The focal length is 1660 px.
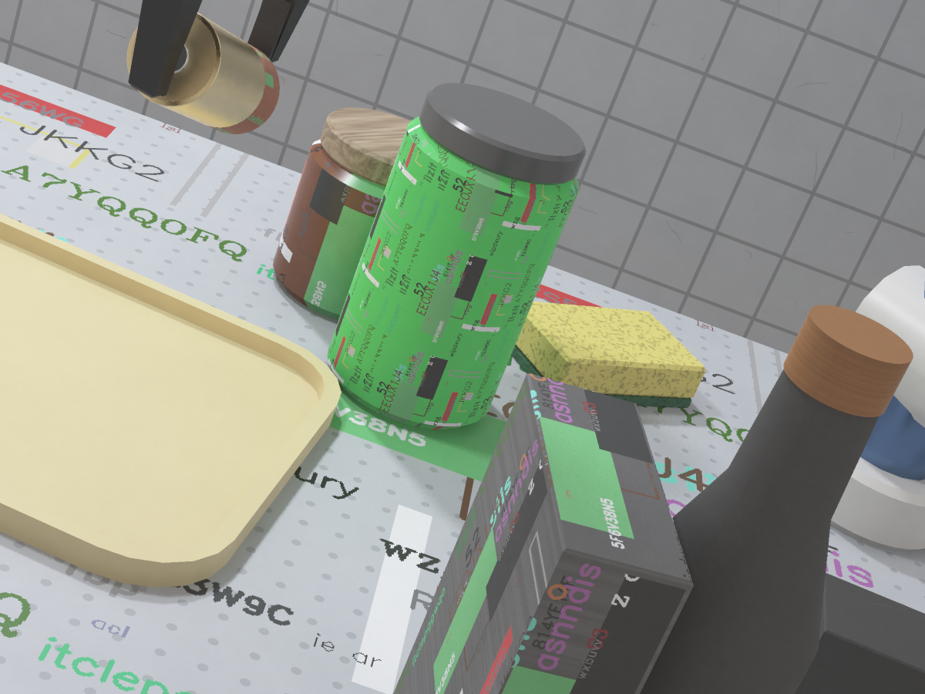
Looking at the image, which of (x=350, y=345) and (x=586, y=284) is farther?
(x=586, y=284)

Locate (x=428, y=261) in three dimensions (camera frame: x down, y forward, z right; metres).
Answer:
(-0.039, 0.766, -0.015)

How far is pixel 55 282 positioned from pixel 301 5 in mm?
367

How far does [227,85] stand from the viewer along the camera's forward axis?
43.7 cm

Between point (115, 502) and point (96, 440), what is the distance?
0.043 meters

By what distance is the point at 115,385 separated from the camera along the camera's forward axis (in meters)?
0.740

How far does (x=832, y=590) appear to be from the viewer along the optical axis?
0.680m

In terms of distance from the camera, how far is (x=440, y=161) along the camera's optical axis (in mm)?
752

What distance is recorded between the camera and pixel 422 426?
2.645ft

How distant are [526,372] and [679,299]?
1.140ft

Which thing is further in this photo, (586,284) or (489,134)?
(586,284)

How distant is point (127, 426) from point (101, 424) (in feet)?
0.038

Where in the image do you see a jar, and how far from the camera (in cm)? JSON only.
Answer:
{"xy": [455, 256], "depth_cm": 76.2}

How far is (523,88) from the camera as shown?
1.171 meters

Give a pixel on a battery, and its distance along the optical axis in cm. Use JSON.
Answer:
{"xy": [220, 80], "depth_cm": 43.1}

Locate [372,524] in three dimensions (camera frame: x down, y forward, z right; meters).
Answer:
(0.077, 0.719, -0.039)

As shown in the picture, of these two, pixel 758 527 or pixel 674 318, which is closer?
pixel 758 527

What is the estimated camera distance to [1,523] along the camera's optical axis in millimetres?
625

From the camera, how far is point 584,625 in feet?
1.417
